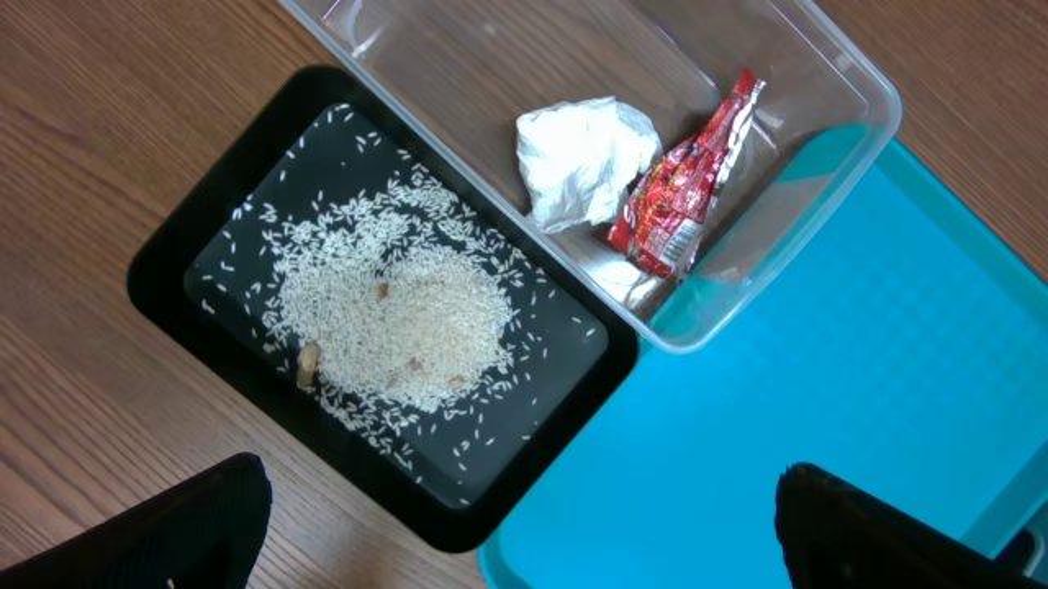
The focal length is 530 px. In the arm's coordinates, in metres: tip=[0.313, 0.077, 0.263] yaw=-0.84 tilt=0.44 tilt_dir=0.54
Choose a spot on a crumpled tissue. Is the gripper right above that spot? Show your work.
Crumpled tissue: at (575, 156)
Going straight down, the gripper lands at: (489, 336)
Error right in the image ≈ 0.050 m
Error up in the image ≈ 0.112 m
Image right, in the arm's axes = (cos(yaw), sin(yaw)) = (cos(-0.84), sin(-0.84)) = (0.667, -0.745)
Image up, in the arm's axes = (-sin(yaw), cos(yaw)) = (0.745, 0.667)
Move = error right × image right + error up × image up = 0.050 × (0.667, -0.745) + 0.112 × (0.745, 0.667) = (0.117, 0.037) m
New position = tip + move = (0.313, 0.077) + (0.117, 0.037) = (0.430, 0.114) m
Distance to move = √(0.117² + 0.037²) = 0.123 m
Lined up (within 0.02 m)? 0.123 ≥ 0.02, so no
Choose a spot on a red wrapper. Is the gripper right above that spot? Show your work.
Red wrapper: at (691, 172)
Going straight down, the gripper lands at: (489, 336)
Error right in the image ≈ 0.125 m
Error up in the image ≈ 0.107 m
Image right, in the arm's axes = (cos(yaw), sin(yaw)) = (cos(-0.84), sin(-0.84)) = (0.667, -0.745)
Image up, in the arm's axes = (-sin(yaw), cos(yaw)) = (0.745, 0.667)
Move = error right × image right + error up × image up = 0.125 × (0.667, -0.745) + 0.107 × (0.745, 0.667) = (0.163, -0.022) m
New position = tip + move = (0.313, 0.077) + (0.163, -0.022) = (0.476, 0.055) m
Distance to move = √(0.163² + (-0.022)²) = 0.164 m
Lined up (within 0.02 m)? 0.164 ≥ 0.02, so no
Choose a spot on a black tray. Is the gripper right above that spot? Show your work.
Black tray: at (162, 282)
Going straight down, the gripper lands at: (489, 336)
Error right in the image ≈ -0.207 m
Error up in the image ≈ 0.035 m
Image right, in the arm's axes = (cos(yaw), sin(yaw)) = (cos(-0.84), sin(-0.84)) = (0.667, -0.745)
Image up, in the arm's axes = (-sin(yaw), cos(yaw)) = (0.745, 0.667)
Move = error right × image right + error up × image up = -0.207 × (0.667, -0.745) + 0.035 × (0.745, 0.667) = (-0.112, 0.178) m
New position = tip + move = (0.313, 0.077) + (-0.112, 0.178) = (0.201, 0.255) m
Distance to move = √((-0.112)² + 0.178²) = 0.210 m
Lined up (within 0.02 m)? 0.210 ≥ 0.02, so no
